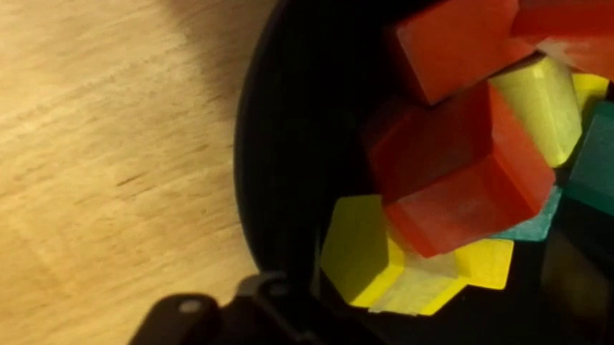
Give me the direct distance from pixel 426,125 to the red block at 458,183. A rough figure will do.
3 centimetres
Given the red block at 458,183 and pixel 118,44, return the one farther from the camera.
Pixel 118,44
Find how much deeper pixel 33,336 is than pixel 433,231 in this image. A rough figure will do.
8 centimetres
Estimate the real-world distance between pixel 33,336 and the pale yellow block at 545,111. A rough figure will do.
23 centimetres
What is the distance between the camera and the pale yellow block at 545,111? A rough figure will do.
16 centimetres
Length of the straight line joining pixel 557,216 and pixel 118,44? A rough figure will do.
18 centimetres
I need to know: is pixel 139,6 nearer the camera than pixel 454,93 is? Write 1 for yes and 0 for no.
0
